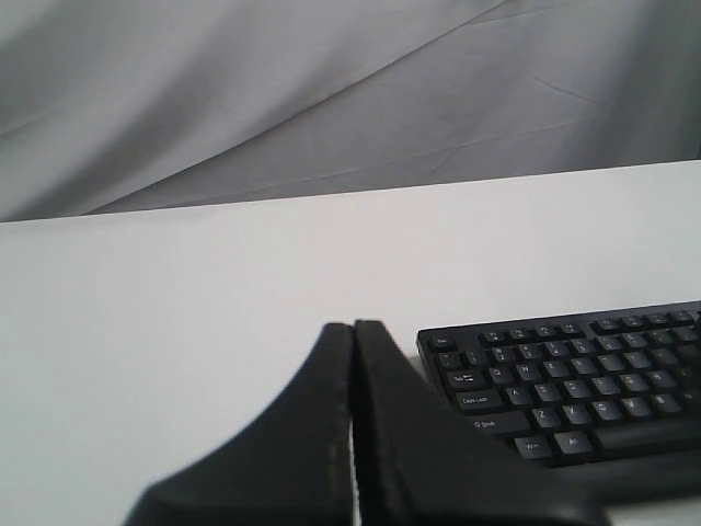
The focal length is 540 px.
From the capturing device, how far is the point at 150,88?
85.5 centimetres

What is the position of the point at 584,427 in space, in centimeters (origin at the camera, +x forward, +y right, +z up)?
(31.9, 13.8, -11.1)

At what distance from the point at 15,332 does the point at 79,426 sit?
0.135 metres

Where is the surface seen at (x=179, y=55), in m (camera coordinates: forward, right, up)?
(0.838, -0.261, 0.283)

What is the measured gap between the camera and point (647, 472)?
0.302 metres

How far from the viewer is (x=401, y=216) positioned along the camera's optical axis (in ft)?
1.915

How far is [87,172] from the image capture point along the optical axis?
899mm

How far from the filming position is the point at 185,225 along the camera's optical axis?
0.583 m

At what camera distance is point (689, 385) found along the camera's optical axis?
0.347 m

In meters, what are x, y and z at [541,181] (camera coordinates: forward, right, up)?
(0.643, 0.229, 0.068)

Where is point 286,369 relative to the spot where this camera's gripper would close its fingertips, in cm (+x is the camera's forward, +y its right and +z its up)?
(27.4, -4.7, -6.4)

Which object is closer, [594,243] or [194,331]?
[194,331]

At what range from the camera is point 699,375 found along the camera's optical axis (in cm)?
35.3

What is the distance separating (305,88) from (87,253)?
1.629 feet

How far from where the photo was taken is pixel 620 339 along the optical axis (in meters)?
0.377

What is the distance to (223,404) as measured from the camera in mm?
372

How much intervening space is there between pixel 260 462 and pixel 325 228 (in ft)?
1.669

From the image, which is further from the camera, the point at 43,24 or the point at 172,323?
the point at 43,24

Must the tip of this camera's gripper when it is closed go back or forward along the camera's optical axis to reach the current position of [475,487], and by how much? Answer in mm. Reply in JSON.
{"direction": "back", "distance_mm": 69}

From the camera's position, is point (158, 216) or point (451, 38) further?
point (451, 38)

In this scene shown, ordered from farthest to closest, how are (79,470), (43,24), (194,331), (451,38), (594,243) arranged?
(451,38), (43,24), (594,243), (194,331), (79,470)

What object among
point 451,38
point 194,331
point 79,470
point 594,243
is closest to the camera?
point 79,470

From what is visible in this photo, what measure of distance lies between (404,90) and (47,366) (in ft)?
2.406

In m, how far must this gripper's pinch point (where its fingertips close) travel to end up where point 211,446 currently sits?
0.256

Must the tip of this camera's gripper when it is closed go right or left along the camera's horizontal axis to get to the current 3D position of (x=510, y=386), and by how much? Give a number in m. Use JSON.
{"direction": "right", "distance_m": 0.101}

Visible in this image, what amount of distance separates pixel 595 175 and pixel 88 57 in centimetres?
72.3

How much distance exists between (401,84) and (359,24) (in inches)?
5.15
